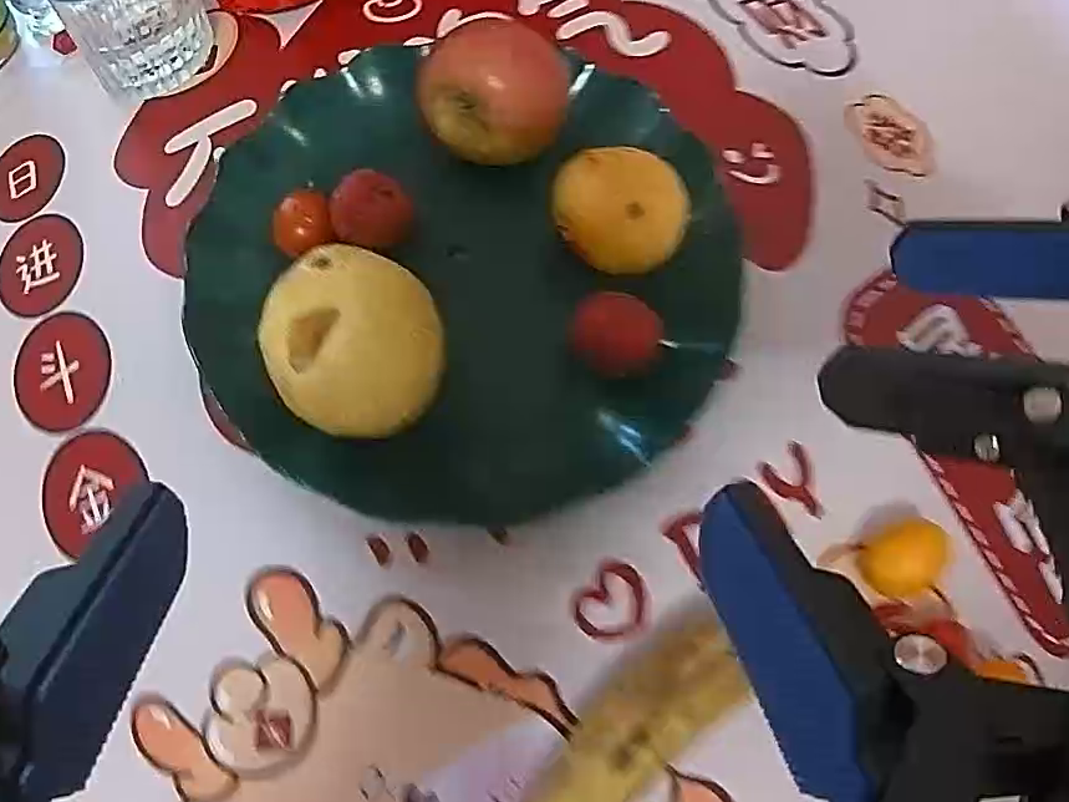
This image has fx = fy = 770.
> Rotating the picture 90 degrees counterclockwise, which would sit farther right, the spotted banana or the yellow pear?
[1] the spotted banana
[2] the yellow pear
1
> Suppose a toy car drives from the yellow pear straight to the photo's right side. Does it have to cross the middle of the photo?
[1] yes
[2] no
1
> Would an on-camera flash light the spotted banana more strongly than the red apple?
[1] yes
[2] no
1
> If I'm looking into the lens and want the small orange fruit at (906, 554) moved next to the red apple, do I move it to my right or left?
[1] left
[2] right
2
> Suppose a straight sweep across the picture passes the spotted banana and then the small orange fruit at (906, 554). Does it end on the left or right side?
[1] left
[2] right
2
